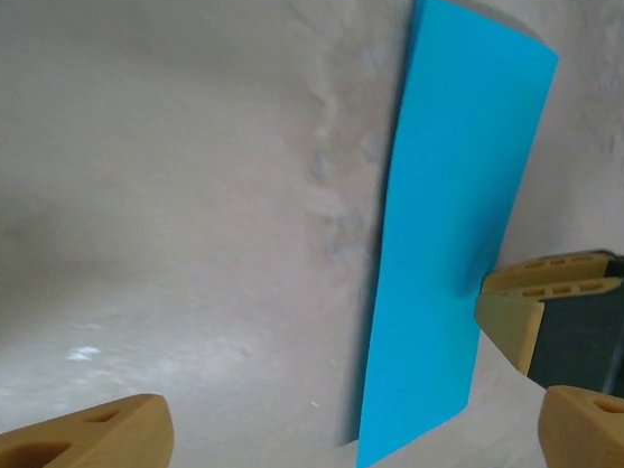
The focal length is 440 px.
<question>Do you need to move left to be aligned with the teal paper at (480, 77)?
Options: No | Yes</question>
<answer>No</answer>
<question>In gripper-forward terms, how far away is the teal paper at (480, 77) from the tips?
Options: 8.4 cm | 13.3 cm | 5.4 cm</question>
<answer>13.3 cm</answer>
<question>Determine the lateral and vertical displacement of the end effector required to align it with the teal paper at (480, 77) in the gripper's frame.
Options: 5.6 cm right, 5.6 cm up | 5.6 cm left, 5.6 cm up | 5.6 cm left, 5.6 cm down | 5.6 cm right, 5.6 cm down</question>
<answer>5.6 cm right, 5.6 cm up</answer>
